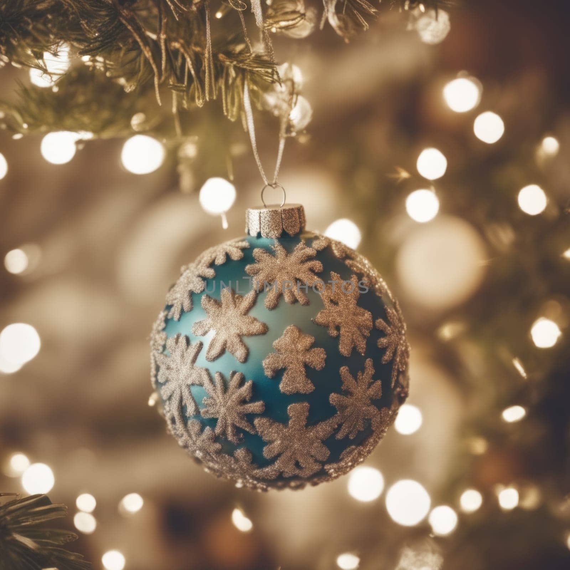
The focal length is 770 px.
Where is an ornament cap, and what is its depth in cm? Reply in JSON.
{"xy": [275, 220], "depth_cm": 24.3}
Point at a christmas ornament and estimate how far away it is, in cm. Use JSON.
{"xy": [280, 355], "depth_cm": 22.5}
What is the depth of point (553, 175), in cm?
34.4
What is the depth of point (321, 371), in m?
0.23
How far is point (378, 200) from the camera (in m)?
0.35
